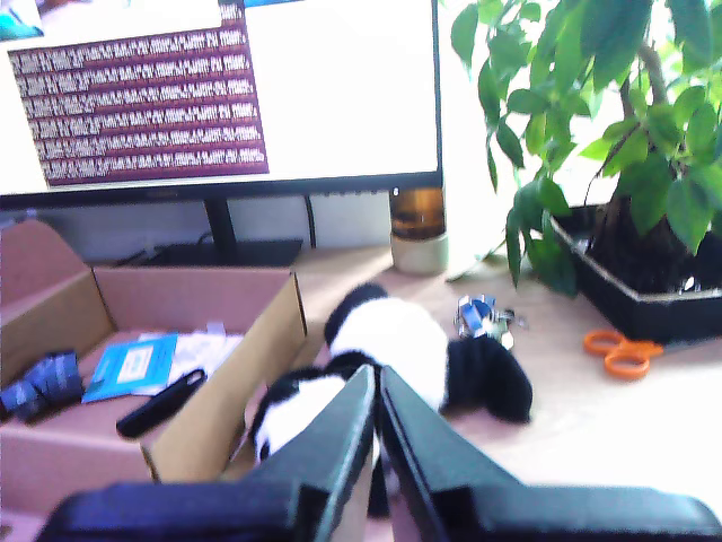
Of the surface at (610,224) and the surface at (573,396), the surface at (610,224) is higher.
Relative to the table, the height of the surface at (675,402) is 0 millimetres.
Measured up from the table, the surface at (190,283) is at 52 millimetres.
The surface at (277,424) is 43 millimetres above the table.
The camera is 241 millimetres above the table.
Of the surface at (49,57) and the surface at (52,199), the surface at (49,57) is higher.
